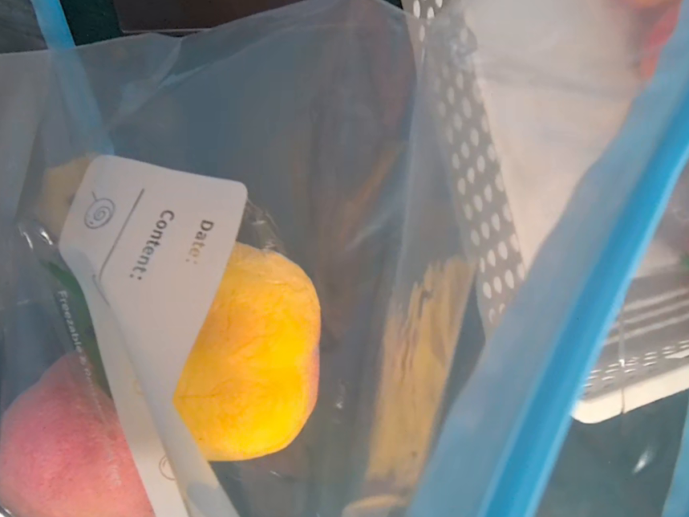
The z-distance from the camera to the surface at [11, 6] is thirty centimetres.
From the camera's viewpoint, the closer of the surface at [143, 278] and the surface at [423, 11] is the surface at [143, 278].
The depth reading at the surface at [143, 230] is twenty centimetres.
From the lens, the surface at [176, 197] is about twenty-one centimetres away.
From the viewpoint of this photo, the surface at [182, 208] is twenty-one centimetres away.
